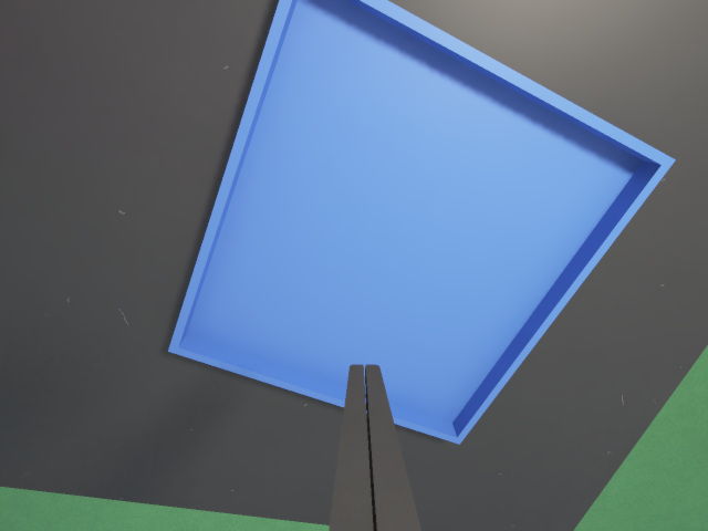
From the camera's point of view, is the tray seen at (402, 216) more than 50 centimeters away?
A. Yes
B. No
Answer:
B.
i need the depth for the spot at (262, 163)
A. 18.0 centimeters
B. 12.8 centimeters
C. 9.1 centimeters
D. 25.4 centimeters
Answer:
D.
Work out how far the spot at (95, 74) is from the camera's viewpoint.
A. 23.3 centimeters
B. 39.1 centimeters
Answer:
A.
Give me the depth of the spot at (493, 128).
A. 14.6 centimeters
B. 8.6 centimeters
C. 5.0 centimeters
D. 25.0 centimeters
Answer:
D.
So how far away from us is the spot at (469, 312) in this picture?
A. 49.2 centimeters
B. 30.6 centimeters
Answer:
B.
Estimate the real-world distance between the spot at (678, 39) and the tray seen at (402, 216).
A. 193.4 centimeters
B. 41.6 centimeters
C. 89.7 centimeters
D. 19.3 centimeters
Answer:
D.
